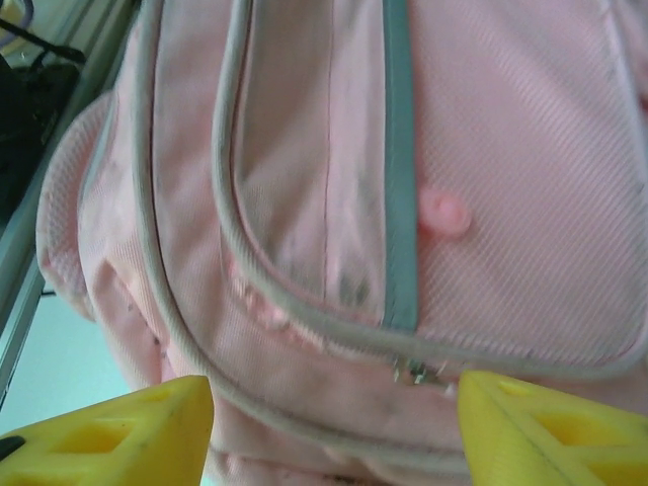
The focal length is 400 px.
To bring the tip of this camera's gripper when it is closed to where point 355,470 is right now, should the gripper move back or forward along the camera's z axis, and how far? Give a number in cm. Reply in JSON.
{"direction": "forward", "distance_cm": 3.2}

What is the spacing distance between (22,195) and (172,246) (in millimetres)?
279

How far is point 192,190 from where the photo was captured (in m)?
0.122

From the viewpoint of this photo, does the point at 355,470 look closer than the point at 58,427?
No

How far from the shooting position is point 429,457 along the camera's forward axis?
4.60 inches

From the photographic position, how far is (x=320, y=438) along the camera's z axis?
0.375 ft

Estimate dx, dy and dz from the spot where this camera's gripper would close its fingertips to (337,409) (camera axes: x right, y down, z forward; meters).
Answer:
(0.002, 0.012, 0.022)

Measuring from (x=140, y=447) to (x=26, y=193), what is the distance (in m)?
0.334

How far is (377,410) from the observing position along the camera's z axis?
11.6 cm

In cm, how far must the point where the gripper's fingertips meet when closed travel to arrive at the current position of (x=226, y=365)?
3.5

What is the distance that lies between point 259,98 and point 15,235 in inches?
10.54

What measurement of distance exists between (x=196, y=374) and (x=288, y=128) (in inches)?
3.06

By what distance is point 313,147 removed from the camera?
12.5 centimetres

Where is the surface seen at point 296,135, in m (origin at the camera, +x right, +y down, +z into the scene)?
(-0.009, -0.035, 0.125)

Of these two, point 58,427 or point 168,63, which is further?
point 168,63

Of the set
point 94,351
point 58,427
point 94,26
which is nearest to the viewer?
point 58,427

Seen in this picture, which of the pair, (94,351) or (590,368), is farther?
(94,351)

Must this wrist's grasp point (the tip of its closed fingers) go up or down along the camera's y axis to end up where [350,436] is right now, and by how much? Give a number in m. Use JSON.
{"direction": "down", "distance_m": 0.021}

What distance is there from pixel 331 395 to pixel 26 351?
220 mm

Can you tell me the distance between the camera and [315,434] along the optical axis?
0.114m

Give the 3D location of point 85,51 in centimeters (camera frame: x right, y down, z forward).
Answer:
(-26.3, -21.7, 43.8)

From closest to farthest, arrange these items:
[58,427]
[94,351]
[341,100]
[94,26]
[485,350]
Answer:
[58,427] < [485,350] < [341,100] < [94,351] < [94,26]

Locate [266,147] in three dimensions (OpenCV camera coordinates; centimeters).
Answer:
(-1.7, -3.0, 12.1)

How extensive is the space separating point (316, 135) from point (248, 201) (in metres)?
0.032

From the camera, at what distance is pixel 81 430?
6.9cm

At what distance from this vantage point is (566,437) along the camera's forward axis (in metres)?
0.071

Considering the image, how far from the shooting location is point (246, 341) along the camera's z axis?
0.368ft
